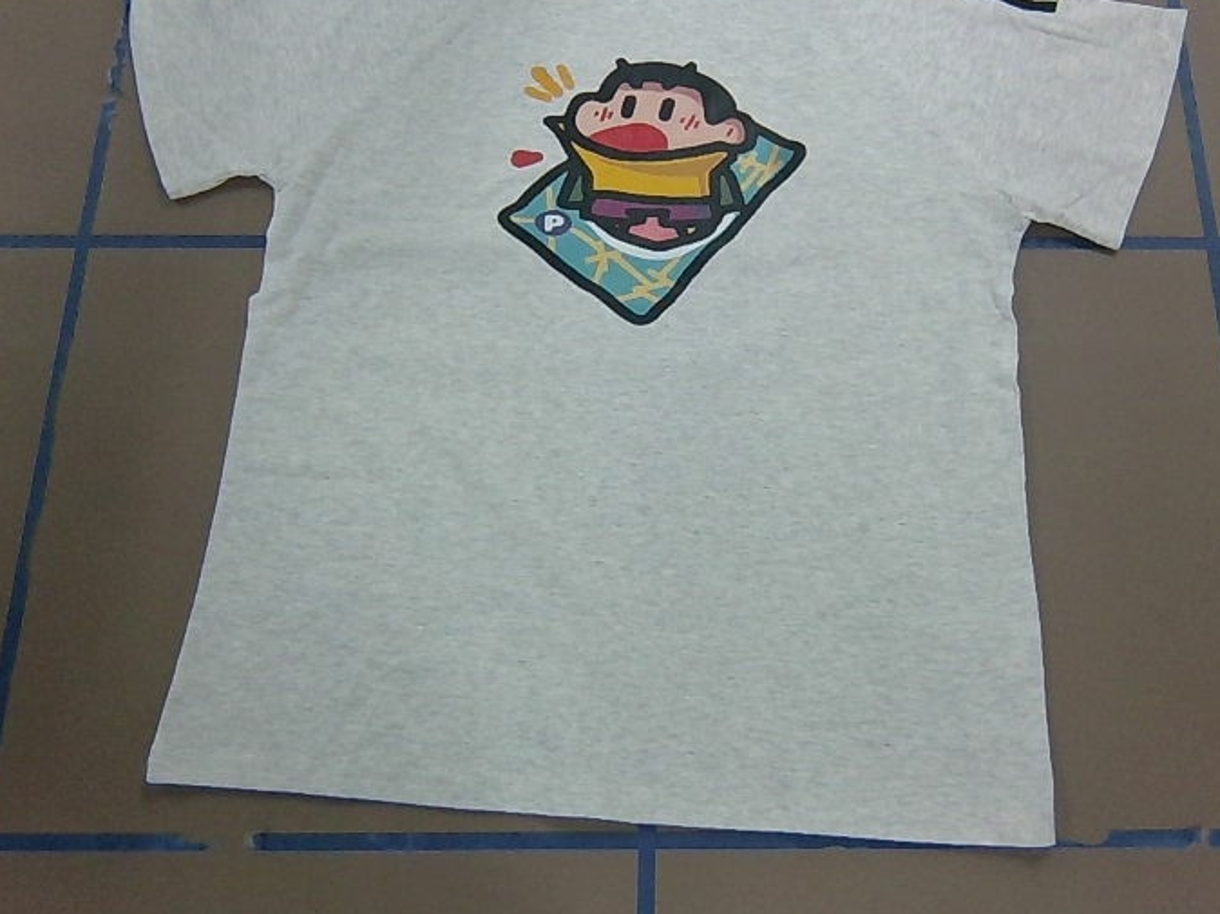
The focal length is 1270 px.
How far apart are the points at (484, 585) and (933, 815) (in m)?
0.31
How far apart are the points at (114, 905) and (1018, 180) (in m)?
0.75
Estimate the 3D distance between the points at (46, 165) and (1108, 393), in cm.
77.4
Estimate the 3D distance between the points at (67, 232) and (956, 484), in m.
0.64
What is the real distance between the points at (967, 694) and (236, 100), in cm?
66.2
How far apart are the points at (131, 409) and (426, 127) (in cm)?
28.6
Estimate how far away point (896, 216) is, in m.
0.90
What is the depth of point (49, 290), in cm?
88.4
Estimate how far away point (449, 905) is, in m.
0.74
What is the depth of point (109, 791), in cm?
76.3
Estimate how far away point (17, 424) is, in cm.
85.0
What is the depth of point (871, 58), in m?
0.95
